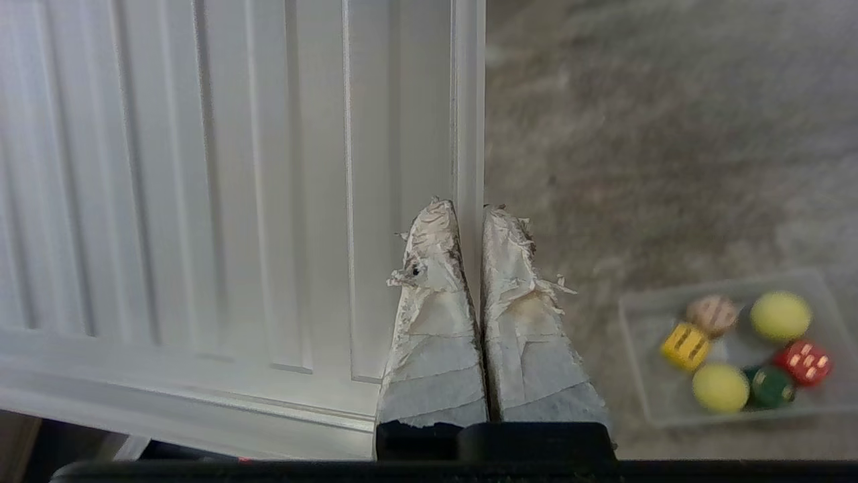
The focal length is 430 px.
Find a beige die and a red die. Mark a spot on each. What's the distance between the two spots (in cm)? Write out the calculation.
Beige die: pixel (712, 314), depth: about 62.6 cm
Red die: pixel (802, 363), depth: about 58.7 cm
Gap across the image: about 11.6 cm
Depth gap = 62.6 - 58.7 = 3.9 cm
Distance = sqrt(gap across the image^2 + depth gap^2) = sqrt(11.6^2 + 3.9^2) = 12.2 cm
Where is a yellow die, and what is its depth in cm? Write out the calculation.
Location: (684, 347)
Edges: (675, 366), (698, 327)
Span in the image = sqrt((698 - 675)^2 + (366 - 327)^2) = 45 px
Physical span: about 6.6 cm
Depth = focal length * physical span / span in the image = 430 * 6.6 / 45 = 63.1 cm
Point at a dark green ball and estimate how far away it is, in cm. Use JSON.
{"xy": [771, 387], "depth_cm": 58.4}
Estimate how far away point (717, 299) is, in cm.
63.3
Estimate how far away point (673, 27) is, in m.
0.873
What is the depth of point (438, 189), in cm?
18.3
